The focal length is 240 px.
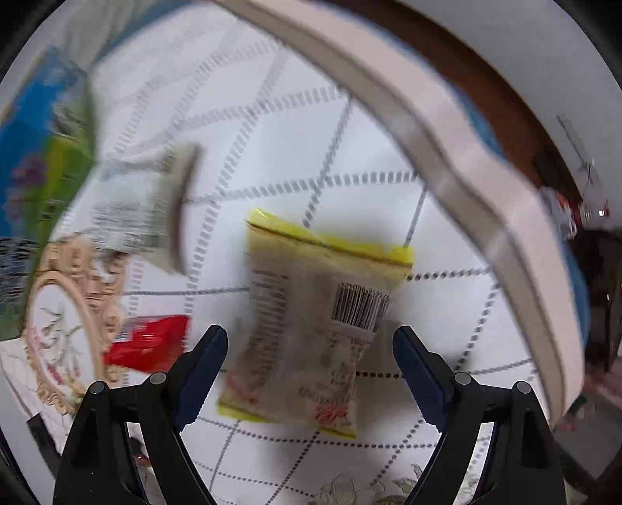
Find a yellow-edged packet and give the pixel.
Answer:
(311, 322)

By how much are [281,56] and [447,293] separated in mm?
158

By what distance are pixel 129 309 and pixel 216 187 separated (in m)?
0.106

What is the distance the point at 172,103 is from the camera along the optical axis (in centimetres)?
11.2

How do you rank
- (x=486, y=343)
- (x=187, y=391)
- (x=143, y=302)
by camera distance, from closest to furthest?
(x=187, y=391) < (x=486, y=343) < (x=143, y=302)

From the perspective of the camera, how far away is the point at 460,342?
10.2 centimetres

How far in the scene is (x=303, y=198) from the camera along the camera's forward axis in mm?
111

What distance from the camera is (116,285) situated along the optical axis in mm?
131

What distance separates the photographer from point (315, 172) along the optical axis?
10.9 cm

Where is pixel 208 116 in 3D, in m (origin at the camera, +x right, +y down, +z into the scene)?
(-0.056, -0.082, 0.109)

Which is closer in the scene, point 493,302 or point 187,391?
point 187,391

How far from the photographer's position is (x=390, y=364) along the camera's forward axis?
4.32 inches

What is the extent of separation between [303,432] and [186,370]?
0.319 feet

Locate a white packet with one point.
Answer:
[136,209]

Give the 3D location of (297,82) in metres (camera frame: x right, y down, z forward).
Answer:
(-0.005, -0.095, 0.101)

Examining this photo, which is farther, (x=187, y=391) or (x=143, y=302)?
(x=143, y=302)

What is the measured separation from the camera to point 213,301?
4.78 inches

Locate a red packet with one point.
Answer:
(147, 342)

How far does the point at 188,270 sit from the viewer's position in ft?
0.401

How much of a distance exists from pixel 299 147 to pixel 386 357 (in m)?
0.112

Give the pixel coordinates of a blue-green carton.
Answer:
[39,155]
